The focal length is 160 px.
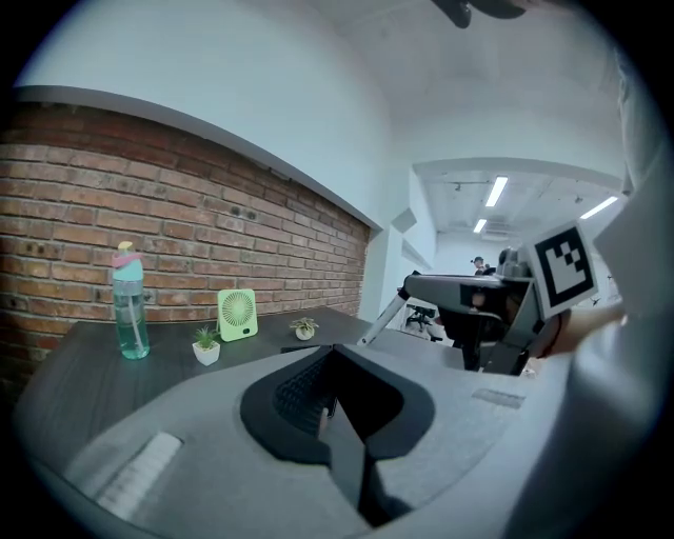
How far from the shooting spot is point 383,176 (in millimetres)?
1278

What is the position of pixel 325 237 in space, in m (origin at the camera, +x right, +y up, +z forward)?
(-0.052, 0.189, 0.994)

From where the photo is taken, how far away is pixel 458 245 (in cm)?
422.5

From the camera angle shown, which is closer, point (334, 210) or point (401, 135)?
point (334, 210)

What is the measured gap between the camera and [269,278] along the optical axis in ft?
2.365

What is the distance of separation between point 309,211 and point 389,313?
796mm

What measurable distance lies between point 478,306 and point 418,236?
277.3 cm

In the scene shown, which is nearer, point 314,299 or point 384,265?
point 314,299

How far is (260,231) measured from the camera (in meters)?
0.660

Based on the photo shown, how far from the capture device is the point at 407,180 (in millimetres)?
1223

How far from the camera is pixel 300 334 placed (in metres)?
0.528

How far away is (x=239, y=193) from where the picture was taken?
1.841 ft

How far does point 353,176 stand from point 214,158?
77.0cm

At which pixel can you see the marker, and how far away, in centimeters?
(381, 319), 19.7 centimeters

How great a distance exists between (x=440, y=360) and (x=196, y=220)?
101.7 cm

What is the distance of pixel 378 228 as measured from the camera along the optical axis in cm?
134.1

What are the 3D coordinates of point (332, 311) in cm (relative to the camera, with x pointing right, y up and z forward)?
(-1.1, -27.3, 96.1)

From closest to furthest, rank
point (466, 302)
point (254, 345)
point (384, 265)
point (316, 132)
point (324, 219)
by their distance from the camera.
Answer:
1. point (466, 302)
2. point (254, 345)
3. point (316, 132)
4. point (324, 219)
5. point (384, 265)
